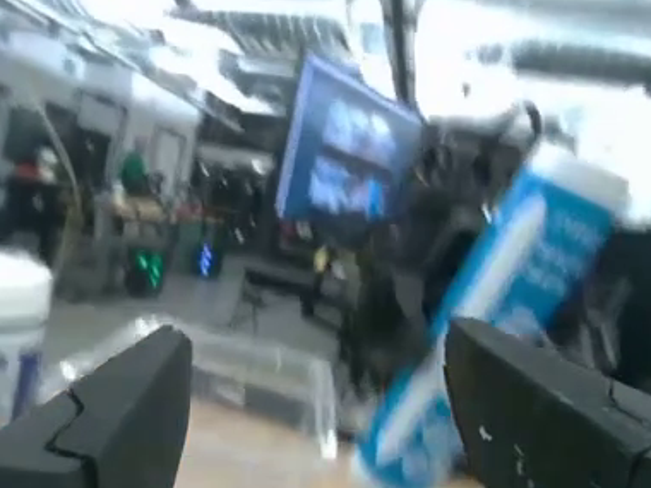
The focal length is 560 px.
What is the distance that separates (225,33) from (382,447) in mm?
5154

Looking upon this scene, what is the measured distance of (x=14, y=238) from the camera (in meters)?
4.372

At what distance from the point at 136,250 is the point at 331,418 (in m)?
4.925

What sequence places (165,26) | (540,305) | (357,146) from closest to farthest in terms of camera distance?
(540,305) < (357,146) < (165,26)

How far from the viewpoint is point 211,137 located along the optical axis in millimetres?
5193

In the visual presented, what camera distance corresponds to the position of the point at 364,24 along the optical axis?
4667 mm

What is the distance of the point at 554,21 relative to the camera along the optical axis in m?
4.273

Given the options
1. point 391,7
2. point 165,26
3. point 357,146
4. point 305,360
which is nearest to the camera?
point 305,360

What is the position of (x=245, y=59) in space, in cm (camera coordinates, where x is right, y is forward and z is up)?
(-75.8, 513.1, 173.8)

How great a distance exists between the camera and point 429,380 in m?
0.311

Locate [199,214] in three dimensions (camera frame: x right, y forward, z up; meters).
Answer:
(-1.233, 5.293, 0.284)

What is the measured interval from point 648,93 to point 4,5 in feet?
17.845

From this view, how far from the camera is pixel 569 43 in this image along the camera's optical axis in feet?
14.245

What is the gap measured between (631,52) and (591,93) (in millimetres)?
380

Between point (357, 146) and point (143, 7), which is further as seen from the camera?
point (143, 7)

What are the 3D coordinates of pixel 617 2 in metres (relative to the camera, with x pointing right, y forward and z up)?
(2.032, 4.096, 1.699)

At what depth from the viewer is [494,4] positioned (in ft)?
13.924

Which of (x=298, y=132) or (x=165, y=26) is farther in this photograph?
(x=165, y=26)

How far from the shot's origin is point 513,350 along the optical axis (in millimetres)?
90

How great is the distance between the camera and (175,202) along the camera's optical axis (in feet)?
17.148

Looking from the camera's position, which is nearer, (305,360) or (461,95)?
(305,360)

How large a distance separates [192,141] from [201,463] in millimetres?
5122

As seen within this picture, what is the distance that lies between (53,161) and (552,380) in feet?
16.027
